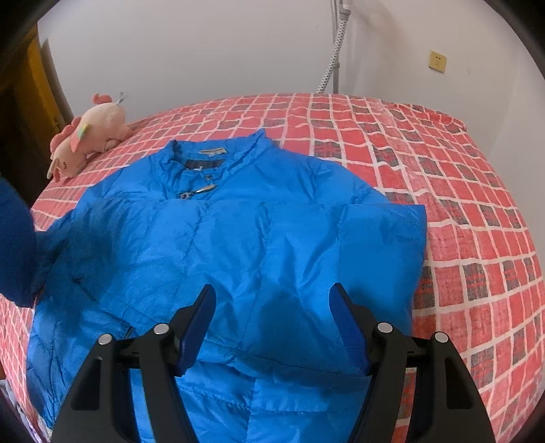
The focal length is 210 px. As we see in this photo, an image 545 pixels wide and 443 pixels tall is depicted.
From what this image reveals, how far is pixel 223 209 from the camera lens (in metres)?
0.206

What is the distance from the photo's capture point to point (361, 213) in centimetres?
18.7

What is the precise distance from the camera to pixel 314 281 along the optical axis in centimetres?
16.4

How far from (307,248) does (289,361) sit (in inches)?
3.71

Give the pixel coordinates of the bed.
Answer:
[460, 204]

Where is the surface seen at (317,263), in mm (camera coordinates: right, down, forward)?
(37, 26, 173)

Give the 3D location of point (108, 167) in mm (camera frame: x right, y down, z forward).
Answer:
(-395, -156, 367)

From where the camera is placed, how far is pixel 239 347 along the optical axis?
4.96 inches

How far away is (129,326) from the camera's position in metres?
0.147

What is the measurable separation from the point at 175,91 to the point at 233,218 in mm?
1053

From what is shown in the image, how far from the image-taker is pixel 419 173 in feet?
0.815

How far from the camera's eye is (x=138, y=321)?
0.497 feet

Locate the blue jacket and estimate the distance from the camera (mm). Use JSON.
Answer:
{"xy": [238, 238], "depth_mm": 189}

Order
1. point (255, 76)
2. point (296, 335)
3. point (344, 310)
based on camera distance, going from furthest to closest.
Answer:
point (255, 76), point (296, 335), point (344, 310)

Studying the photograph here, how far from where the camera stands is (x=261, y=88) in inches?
30.66

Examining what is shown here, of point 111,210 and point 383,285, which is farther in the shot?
point 111,210

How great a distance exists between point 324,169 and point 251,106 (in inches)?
12.58

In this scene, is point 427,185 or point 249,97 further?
point 249,97

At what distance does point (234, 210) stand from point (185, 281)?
3.32 inches
